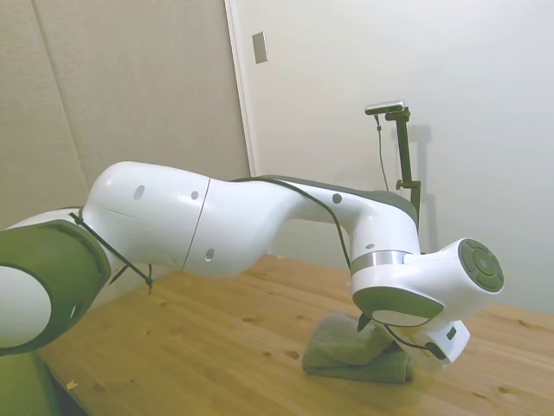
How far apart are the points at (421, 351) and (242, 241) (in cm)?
38.6
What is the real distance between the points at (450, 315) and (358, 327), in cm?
26.8
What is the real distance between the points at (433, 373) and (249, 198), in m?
0.433
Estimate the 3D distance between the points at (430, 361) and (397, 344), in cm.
6.7
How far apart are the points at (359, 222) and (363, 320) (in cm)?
26.7
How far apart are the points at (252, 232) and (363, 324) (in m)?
0.410
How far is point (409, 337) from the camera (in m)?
0.553
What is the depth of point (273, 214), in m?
0.380
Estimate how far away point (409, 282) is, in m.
0.402
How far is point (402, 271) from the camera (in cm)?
40.7
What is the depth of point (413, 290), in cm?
40.2
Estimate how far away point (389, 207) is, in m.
0.464
